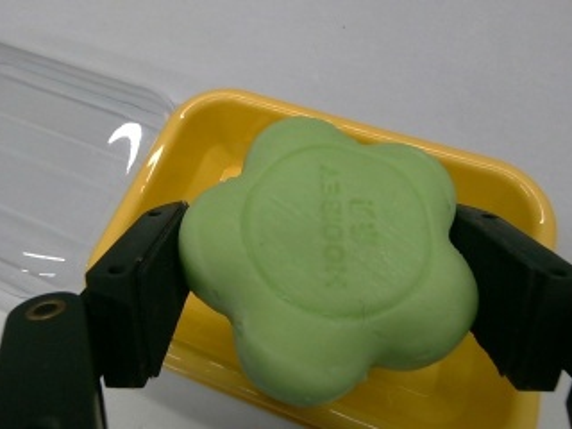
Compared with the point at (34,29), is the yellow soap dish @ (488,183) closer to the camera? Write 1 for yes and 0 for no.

1

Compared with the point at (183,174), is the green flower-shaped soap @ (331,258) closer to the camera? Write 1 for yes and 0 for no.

1

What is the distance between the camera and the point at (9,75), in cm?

19.3

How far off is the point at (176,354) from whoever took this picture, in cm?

10.6

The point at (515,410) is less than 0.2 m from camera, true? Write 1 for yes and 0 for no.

1

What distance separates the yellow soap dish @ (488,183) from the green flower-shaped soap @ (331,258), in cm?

8.4

